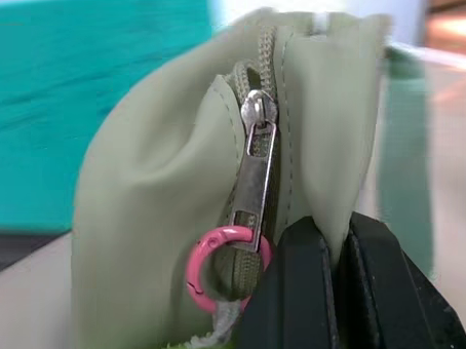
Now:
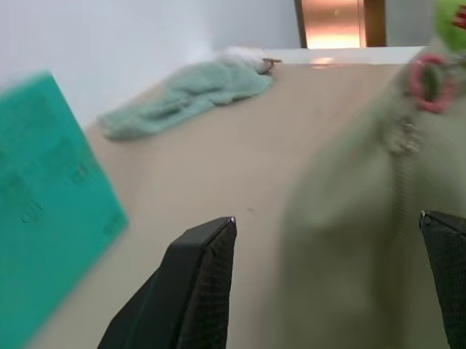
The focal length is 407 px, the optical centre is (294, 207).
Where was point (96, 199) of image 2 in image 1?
hidden
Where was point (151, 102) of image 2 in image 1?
hidden
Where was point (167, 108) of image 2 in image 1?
hidden
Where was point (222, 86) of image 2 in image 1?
hidden
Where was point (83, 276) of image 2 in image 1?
hidden
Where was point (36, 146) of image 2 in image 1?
[177, 33]
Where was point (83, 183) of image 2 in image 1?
hidden
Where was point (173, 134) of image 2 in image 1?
hidden
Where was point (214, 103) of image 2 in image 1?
hidden
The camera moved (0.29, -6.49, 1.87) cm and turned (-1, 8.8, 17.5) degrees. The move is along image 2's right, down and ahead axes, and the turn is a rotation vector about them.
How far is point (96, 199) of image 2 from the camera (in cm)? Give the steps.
Same point in image 1: hidden, so can't triangulate
Estimated depth ≈ 35.7 cm
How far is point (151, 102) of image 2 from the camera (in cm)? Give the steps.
Same point in image 1: hidden, so can't triangulate
Estimated depth ≈ 58.2 cm
